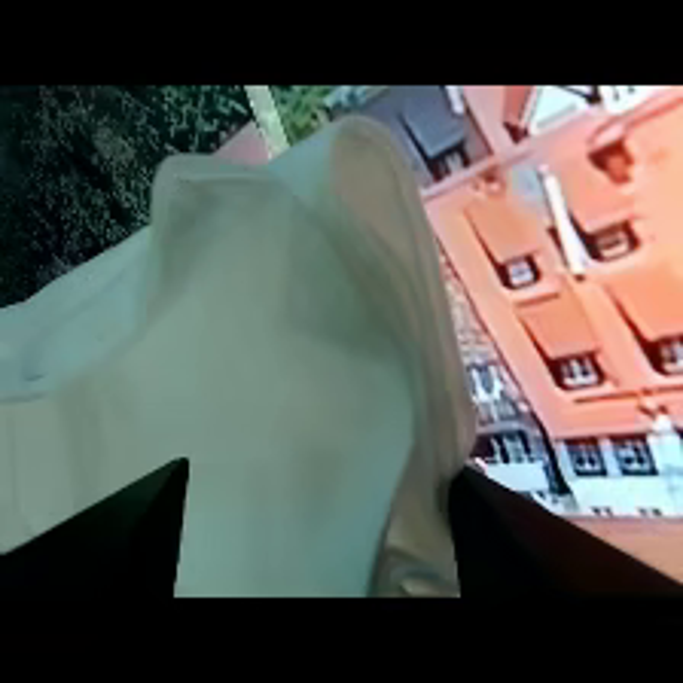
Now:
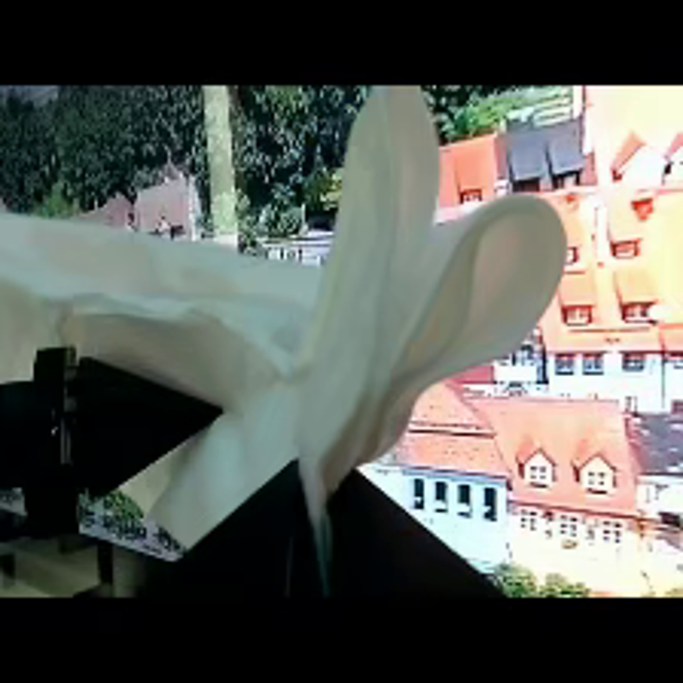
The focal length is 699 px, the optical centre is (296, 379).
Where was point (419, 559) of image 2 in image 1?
on the gripper
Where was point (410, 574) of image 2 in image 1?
on the gripper
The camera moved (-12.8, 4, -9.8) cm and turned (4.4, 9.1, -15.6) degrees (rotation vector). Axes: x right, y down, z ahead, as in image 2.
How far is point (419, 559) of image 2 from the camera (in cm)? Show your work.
Same point in image 1: it moves with the camera, so can't triangulate
Estimated depth ≈ 11.4 cm
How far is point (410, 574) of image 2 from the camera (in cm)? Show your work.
Same point in image 1: it moves with the camera, so can't triangulate
Estimated depth ≈ 10.8 cm
